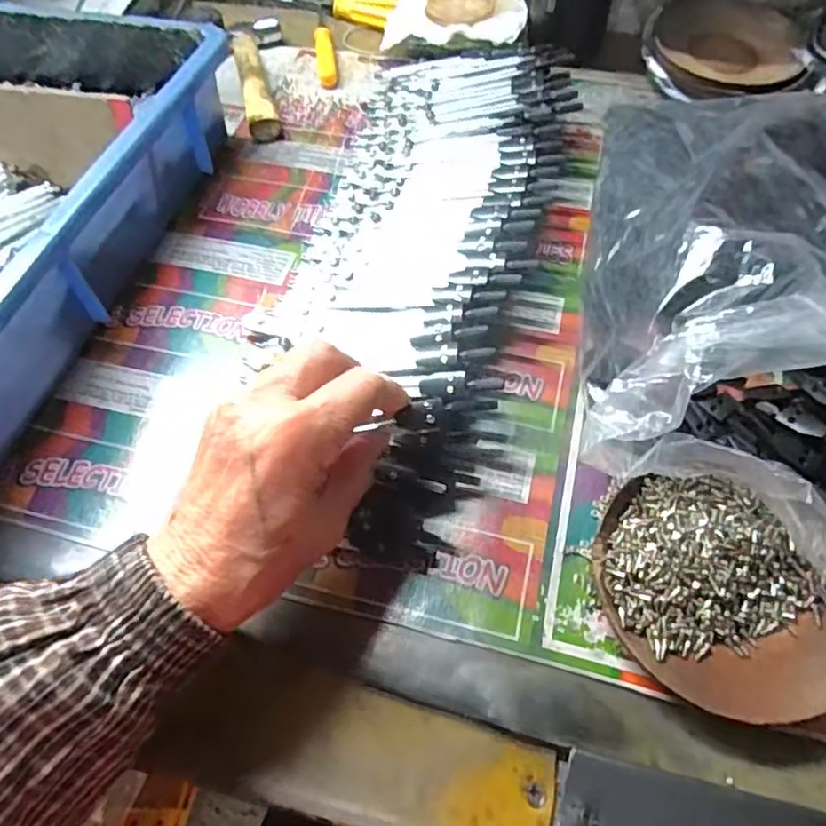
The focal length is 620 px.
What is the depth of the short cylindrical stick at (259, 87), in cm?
51.4
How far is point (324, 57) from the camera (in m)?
0.523
